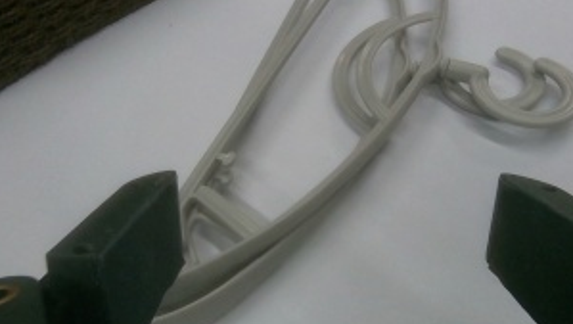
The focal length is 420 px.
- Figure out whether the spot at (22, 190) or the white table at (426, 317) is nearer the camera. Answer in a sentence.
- Of the white table at (426, 317) and the spot at (22, 190), the lower depth value goes to the white table at (426, 317).
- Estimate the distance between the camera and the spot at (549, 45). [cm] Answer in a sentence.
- Seen from the camera, the spot at (549, 45) lies at a depth of 29 centimeters.
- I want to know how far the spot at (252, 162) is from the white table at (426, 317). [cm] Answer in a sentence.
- The distance of the spot at (252, 162) from the white table at (426, 317) is about 13 centimeters.
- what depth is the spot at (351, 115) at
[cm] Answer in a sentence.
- The distance from the camera to the spot at (351, 115) is 27 centimeters.
